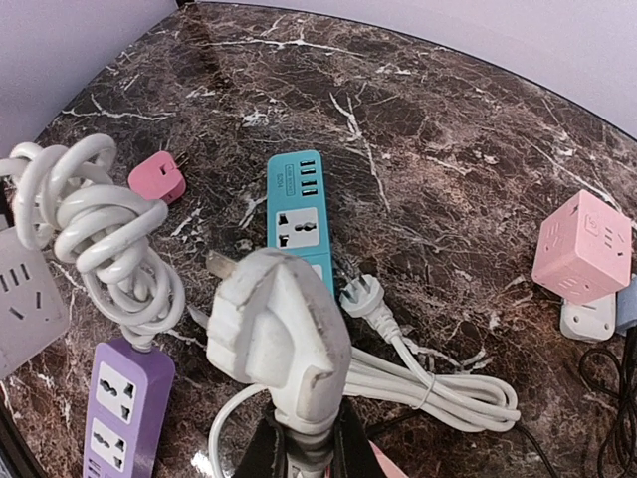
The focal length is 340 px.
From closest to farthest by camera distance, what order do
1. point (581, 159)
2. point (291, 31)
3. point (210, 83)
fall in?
point (581, 159) → point (210, 83) → point (291, 31)

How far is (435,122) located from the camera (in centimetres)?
33.5

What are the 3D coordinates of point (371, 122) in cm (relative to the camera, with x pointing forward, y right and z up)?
(34.5, 6.7, 12.4)

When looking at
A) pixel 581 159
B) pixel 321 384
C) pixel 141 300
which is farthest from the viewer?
pixel 581 159

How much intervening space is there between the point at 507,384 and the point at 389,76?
13.88 inches

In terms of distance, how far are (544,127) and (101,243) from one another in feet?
1.406

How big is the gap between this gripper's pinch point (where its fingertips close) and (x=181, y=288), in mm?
99

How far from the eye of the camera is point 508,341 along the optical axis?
0.234 metres

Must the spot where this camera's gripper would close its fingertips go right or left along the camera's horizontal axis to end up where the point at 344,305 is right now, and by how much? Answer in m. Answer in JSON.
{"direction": "right", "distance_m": 0.026}

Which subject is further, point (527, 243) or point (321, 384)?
point (527, 243)

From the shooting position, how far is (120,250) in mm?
118

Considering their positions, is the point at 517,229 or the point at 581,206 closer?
the point at 581,206

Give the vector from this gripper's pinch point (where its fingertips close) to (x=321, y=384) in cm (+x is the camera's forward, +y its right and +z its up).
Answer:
(-2.3, 0.2, 2.0)

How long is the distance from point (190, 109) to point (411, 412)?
1.354 feet

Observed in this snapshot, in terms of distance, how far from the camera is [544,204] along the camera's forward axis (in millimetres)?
278

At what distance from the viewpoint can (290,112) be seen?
14.50 inches

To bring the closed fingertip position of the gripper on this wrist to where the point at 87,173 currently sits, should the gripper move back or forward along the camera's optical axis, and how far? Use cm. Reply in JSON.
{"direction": "forward", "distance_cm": 2.0}

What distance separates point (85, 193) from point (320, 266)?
173mm

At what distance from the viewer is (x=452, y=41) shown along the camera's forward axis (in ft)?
1.332

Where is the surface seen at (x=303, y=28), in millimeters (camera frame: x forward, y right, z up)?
(450, -9, 320)

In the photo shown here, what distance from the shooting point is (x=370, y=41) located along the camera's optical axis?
41.4cm

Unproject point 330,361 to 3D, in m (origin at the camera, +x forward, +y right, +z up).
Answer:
(0.071, 0.005, -0.026)

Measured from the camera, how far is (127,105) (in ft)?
1.417

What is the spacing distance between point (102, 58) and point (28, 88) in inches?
6.43

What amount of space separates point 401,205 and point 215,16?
0.502m

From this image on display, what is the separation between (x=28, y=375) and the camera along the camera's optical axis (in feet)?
0.888
